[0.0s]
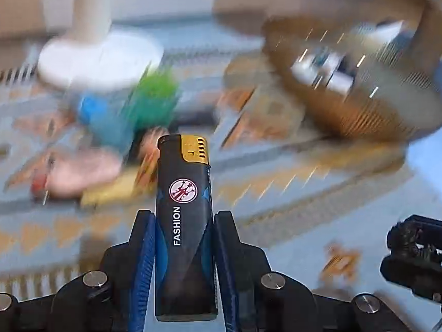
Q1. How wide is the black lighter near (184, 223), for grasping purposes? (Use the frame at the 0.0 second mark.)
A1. 21 millimeters.

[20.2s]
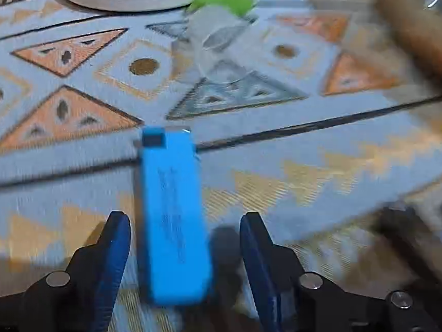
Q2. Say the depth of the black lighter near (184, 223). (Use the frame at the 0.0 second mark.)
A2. 119 millimeters.

